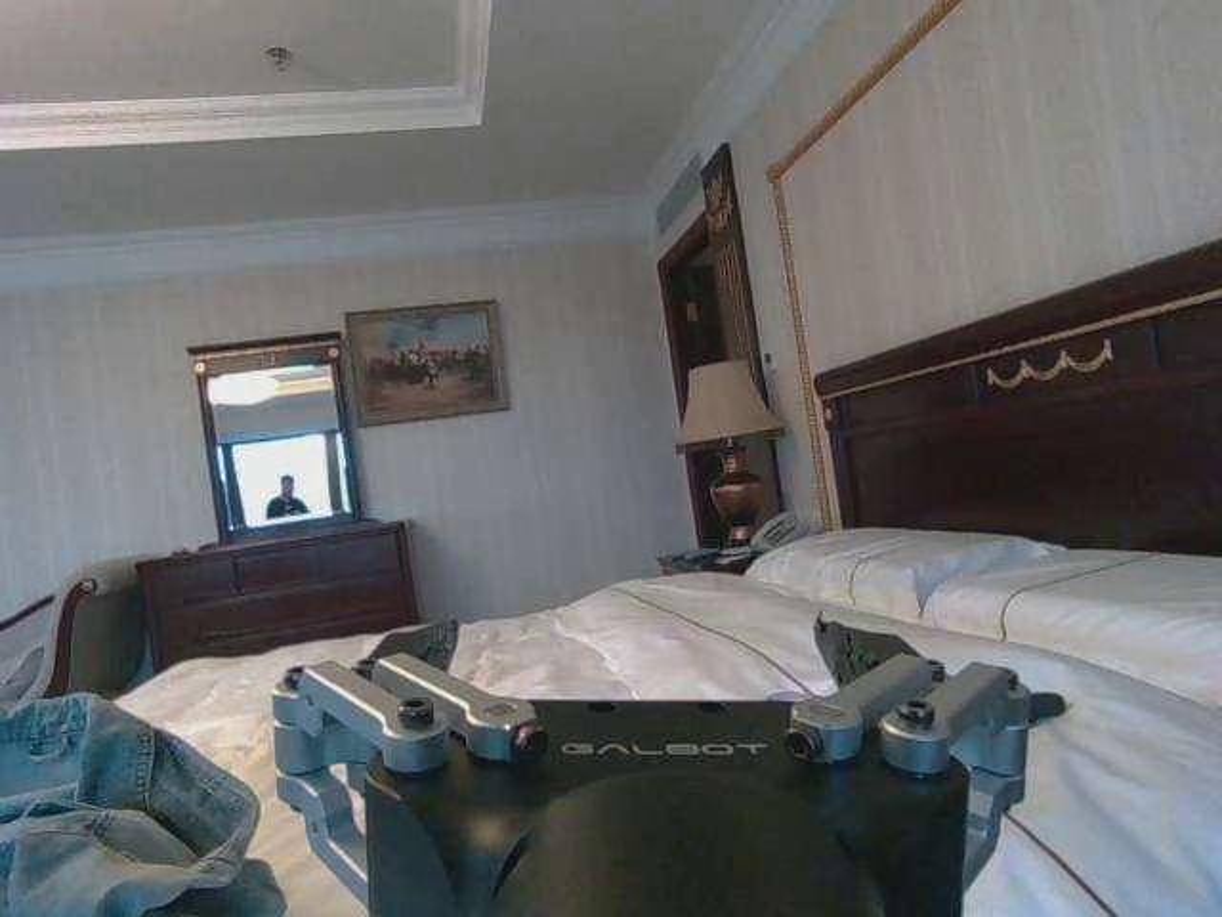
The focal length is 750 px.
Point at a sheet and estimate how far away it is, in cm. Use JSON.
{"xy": [1117, 822], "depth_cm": 53.7}
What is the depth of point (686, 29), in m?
2.691
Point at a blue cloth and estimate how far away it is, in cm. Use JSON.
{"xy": [121, 822], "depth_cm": 56.8}
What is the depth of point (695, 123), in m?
3.336
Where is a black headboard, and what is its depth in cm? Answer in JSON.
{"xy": [1058, 419], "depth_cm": 157.5}
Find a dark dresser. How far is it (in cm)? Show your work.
Pixel: (252, 597)
Endpoints: (147, 615), (410, 569)
Size in the image = √((410 - 147)² + (615 - 569)²) = 267 px
Real size ≈ 113.6 cm
Distance = focal length × real size / size in the image = 750 × 113.6 / 267 = 319.1 cm
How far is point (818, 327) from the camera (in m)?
2.609
